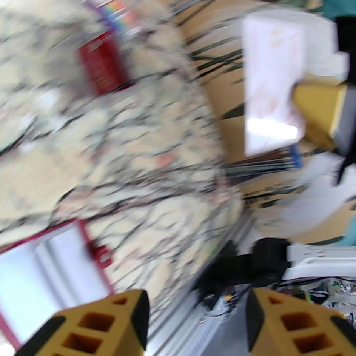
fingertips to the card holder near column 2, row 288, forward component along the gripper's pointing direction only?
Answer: around 36 millimetres
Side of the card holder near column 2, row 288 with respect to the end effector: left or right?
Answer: left
